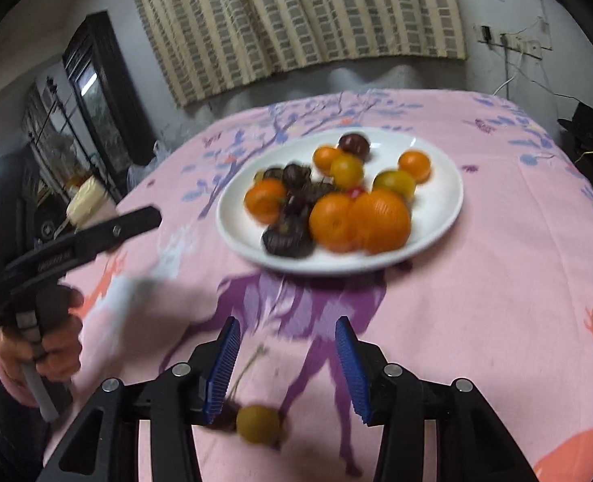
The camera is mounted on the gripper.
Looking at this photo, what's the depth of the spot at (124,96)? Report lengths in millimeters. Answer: It's about 1114 millimeters away.
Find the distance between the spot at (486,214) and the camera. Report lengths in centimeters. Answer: Roughly 18.9 centimeters from the viewpoint.
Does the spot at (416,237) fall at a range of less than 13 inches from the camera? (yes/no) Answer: Yes
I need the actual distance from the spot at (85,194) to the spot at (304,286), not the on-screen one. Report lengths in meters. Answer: Roughly 0.377 meters in a straight line.
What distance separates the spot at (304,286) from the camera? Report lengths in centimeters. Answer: Close to 19.6 centimeters.
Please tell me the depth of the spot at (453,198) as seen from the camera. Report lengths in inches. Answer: The camera is 7.3 inches from the spot at (453,198).
